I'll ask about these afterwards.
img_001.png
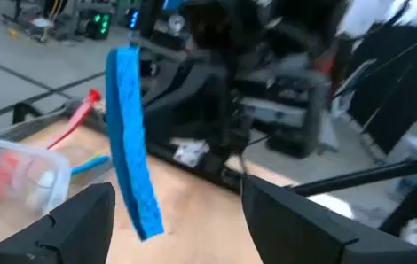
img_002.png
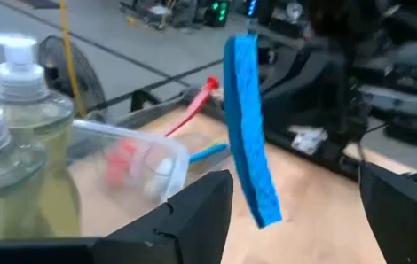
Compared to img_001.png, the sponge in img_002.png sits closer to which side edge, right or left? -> right
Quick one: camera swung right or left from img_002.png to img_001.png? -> right
